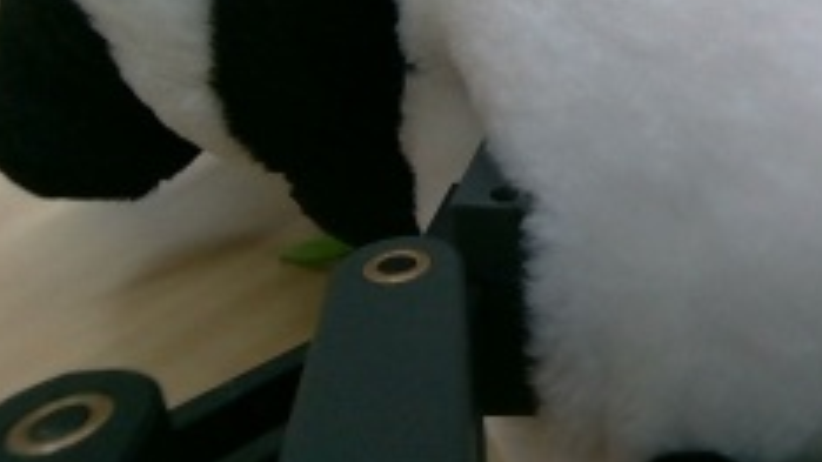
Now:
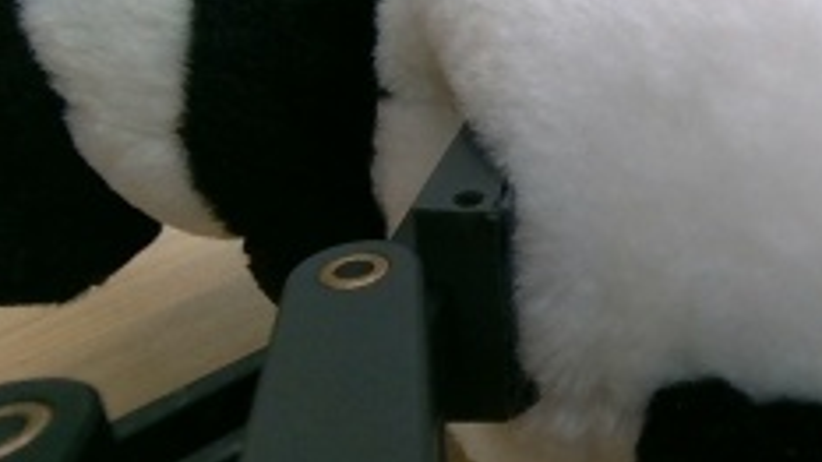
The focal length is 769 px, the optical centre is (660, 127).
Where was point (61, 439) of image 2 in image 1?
on the gripper
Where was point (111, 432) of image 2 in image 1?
on the gripper
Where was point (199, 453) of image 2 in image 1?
on the gripper
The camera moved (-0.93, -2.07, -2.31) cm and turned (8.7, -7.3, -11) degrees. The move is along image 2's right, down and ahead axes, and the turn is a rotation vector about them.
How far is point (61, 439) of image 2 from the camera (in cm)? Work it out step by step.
Match in image 1: it moves with the camera, so can't triangulate
Depth by eye: about 5.7 cm
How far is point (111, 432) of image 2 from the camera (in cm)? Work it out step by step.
Match in image 1: it moves with the camera, so can't triangulate
Depth by eye: about 6.2 cm
